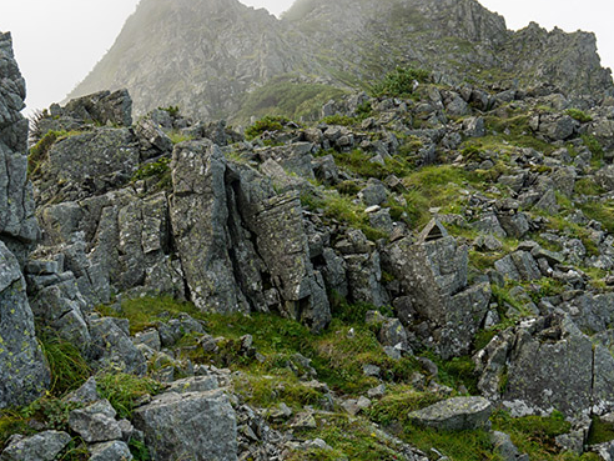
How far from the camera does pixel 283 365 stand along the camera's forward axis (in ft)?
56.3

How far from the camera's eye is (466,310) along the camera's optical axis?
20417 millimetres

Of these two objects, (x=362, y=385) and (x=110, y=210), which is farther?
(x=110, y=210)

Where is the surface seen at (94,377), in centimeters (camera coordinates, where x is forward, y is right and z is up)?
(817, -331, -229)

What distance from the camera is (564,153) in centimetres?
4002

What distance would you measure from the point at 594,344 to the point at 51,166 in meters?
23.2

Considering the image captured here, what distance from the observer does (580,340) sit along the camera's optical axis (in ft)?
60.2

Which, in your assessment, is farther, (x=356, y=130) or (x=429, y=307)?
(x=356, y=130)

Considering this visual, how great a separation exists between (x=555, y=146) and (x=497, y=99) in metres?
10.1

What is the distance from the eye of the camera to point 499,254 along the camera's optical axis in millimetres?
24861

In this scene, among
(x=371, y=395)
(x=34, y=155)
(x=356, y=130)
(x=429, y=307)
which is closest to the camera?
(x=371, y=395)

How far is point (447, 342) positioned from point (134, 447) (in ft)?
47.6

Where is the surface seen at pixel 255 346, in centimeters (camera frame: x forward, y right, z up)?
(1808, -176, -385)

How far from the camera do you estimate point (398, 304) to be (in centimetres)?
2152

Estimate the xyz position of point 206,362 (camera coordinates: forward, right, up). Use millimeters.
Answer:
(16826, -3168, -4129)

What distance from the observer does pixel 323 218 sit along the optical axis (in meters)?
24.0

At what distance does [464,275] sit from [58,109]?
2432 centimetres

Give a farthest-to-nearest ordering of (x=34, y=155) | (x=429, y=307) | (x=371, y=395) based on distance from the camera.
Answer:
(x=34, y=155) > (x=429, y=307) > (x=371, y=395)

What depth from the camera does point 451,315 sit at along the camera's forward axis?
804 inches

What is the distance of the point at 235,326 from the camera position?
19623 millimetres

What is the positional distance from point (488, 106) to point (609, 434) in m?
38.3

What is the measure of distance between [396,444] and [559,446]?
560 centimetres
